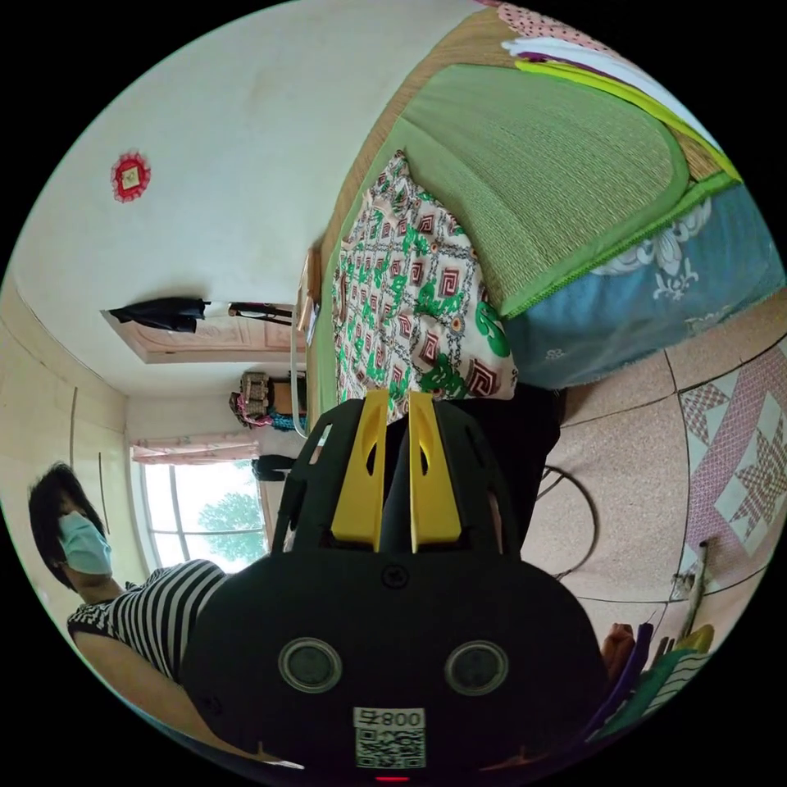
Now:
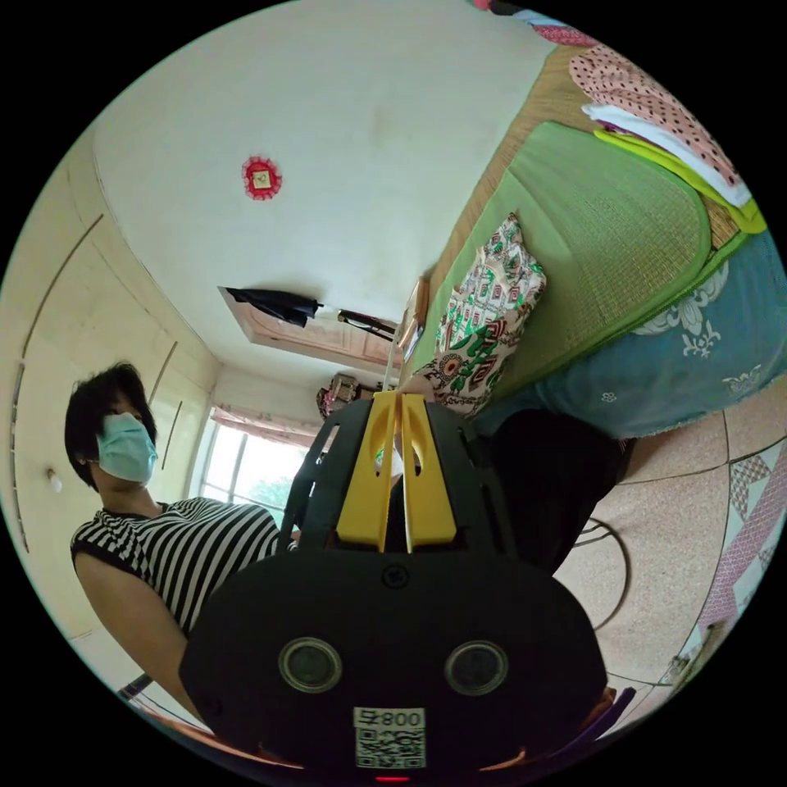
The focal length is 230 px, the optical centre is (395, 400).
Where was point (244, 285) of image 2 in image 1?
[126, 302]
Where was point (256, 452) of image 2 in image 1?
[188, 480]
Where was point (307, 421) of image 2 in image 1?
[227, 433]
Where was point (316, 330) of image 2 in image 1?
[210, 332]
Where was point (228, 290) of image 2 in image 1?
[111, 312]
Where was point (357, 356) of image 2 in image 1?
[259, 349]
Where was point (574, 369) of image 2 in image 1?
[509, 324]
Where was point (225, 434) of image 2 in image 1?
[152, 473]
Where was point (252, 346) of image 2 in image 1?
[149, 367]
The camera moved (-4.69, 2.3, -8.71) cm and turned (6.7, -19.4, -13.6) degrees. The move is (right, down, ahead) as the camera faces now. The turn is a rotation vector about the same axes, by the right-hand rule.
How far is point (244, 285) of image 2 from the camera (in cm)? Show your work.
Match in image 1: (126, 302)
Lens distortion: too large to triangulate
Estimated depth ≈ 150.4 cm
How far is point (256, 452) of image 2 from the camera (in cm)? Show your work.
Match in image 1: (188, 480)
Lens distortion: too large to triangulate
Estimated depth ≈ 321.8 cm
